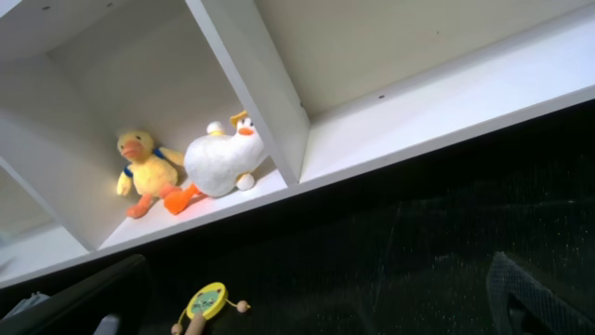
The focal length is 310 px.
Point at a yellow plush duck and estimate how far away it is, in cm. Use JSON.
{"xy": [150, 170], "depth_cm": 46.3}
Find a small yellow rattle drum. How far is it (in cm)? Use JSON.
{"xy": [209, 299], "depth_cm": 35.1}
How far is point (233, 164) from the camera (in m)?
0.350
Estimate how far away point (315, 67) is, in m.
0.452
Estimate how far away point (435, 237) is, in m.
0.298
